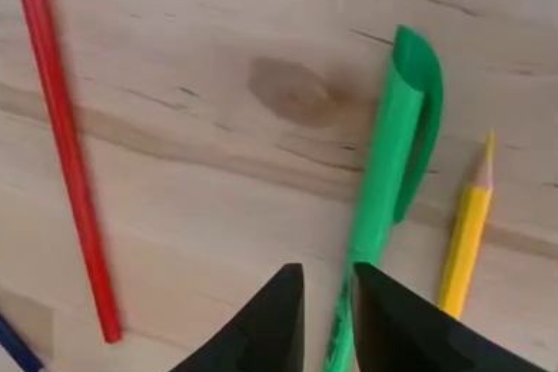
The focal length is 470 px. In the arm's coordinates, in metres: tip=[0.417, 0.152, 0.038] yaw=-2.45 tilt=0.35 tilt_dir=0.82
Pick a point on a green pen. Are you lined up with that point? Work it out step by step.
Green pen: at (372, 188)
Going straight down, the gripper lands at: (361, 227)
Gap right in the picture ≈ 0.002 m
Gap up in the picture ≈ 0.012 m
Picture right, in the arm's axes = (cos(yaw), sin(yaw)) = (cos(-2.45), sin(-2.45)) = (-0.770, -0.638)
Picture up, in the arm's axes = (-sin(yaw), cos(yaw)) = (0.638, -0.770)
Move = gap right * picture right + gap up * picture up = 0.002 * (-0.770, -0.638) + 0.012 * (0.638, -0.770) = (0.006, -0.011) m
New position = tip + move = (0.417, 0.152) + (0.006, -0.011) = (0.423, 0.141) m
Distance to move = sqrt(0.006^2 + (-0.011)^2) = 0.013 m
Lined up (within 0.02 m)? 0.013 < 0.02, so yes
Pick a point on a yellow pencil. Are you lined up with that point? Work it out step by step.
Yellow pencil: at (465, 246)
Going straight down, the gripper lands at: (361, 227)
Gap right in the picture ≈ 0.029 m
Gap up in the picture ≈ -0.004 m
Picture right, in the arm's axes = (cos(yaw), sin(yaw)) = (cos(-2.45), sin(-2.45)) = (-0.770, -0.638)
Picture up, in the arm's axes = (-sin(yaw), cos(yaw)) = (0.638, -0.770)
Move = gap right * picture right + gap up * picture up = 0.029 * (-0.770, -0.638) + (-0.004) * (0.638, -0.770) = (-0.025, -0.015) m
New position = tip + move = (0.417, 0.152) + (-0.025, -0.015) = (0.392, 0.137) m
Distance to move = sqrt((-0.025)^2 + (-0.015)^2) = 0.029 m
Lined up (within 0.02 m)? 0.029 >= 0.02, so no
